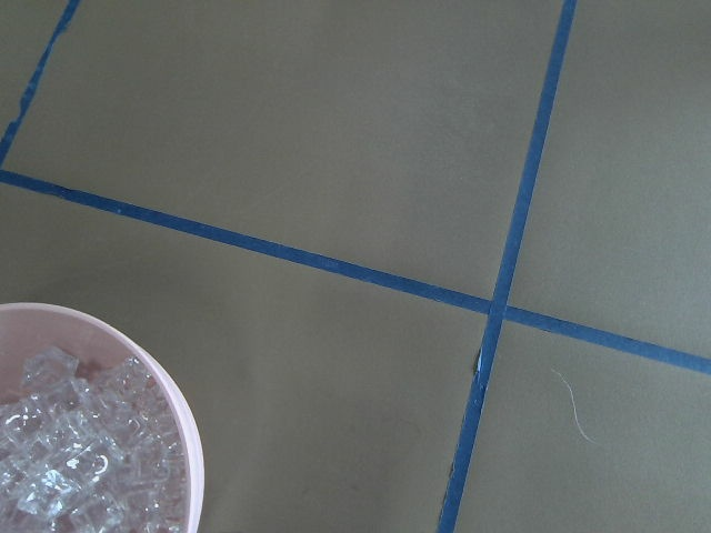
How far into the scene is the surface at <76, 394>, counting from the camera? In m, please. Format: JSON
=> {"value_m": 0.314}
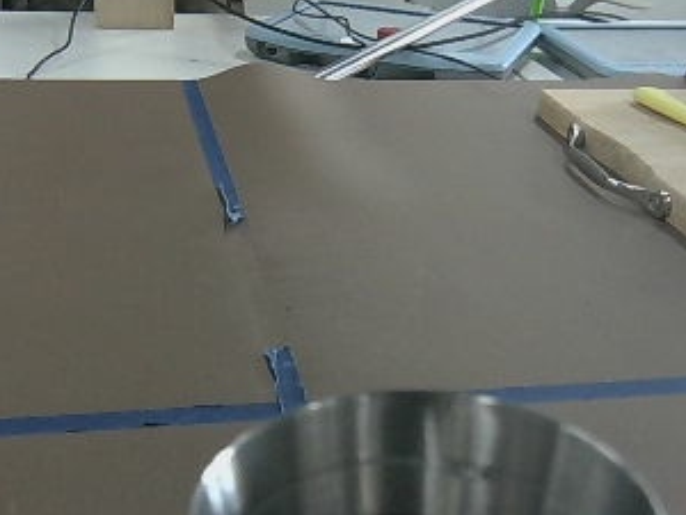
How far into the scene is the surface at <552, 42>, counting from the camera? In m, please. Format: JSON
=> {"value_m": 1.233}
